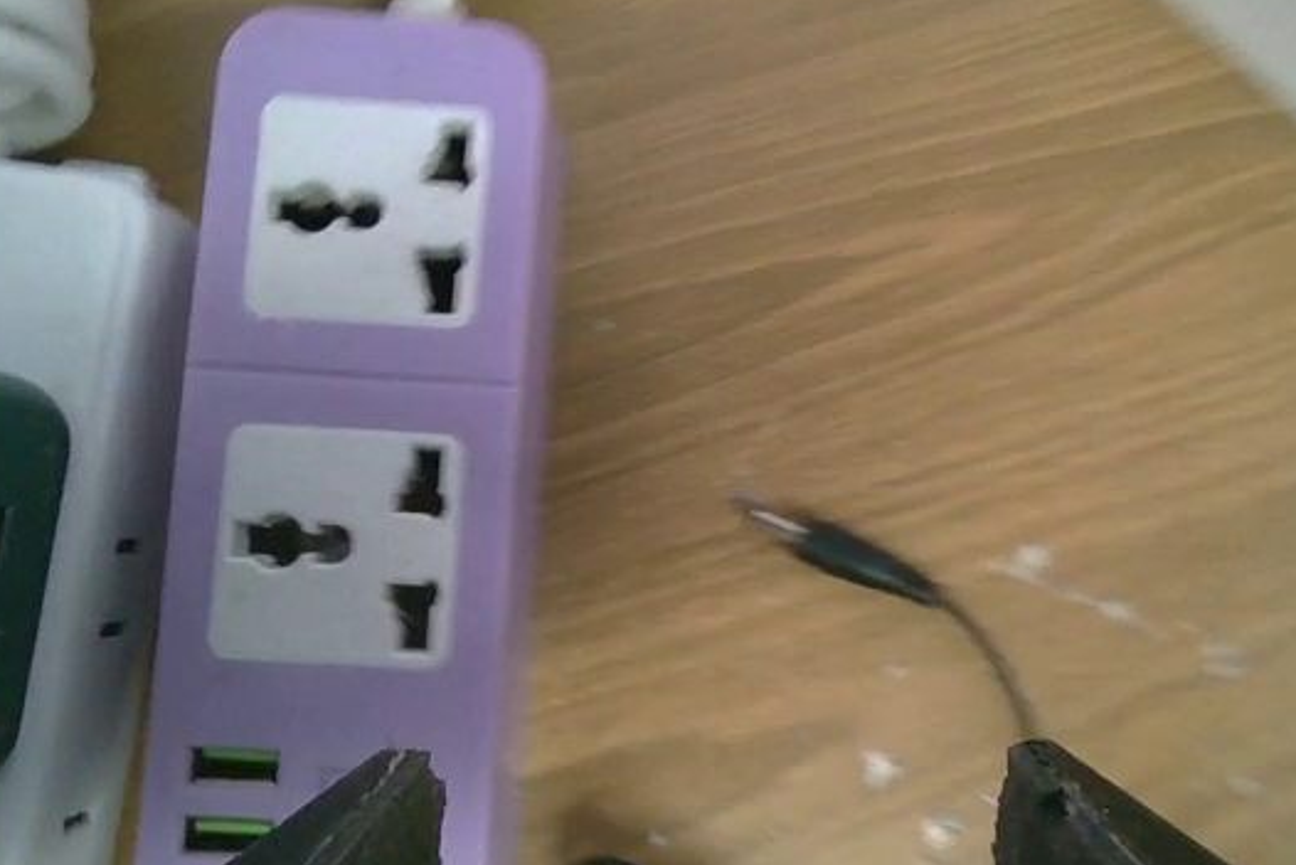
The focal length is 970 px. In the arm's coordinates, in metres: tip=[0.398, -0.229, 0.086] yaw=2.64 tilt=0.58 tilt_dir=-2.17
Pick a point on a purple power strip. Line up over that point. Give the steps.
Purple power strip: pixel (365, 476)
Spot straight below the gripper: (690, 714)
Gap right in the picture ≈ -0.048 m
Gap up in the picture ≈ 0.038 m
Picture right, in the arm's axes = (cos(yaw), sin(yaw)) = (cos(2.64), sin(2.64)) = (-0.877, 0.481)
Picture up, in the arm's axes = (-sin(yaw), cos(yaw)) = (-0.481, -0.877)
Move = gap right × picture right + gap up × picture up = -0.048 × (-0.877, 0.481) + 0.038 × (-0.481, -0.877) = (0.024, -0.056) m
New position = tip + move = (0.398, -0.229) + (0.024, -0.056) = (0.422, -0.285) m
Length of the move = √(0.024² + (-0.056)²) = 0.061 m
Lined up before moving (within 0.02 m)? 0.061 ≥ 0.02, so no
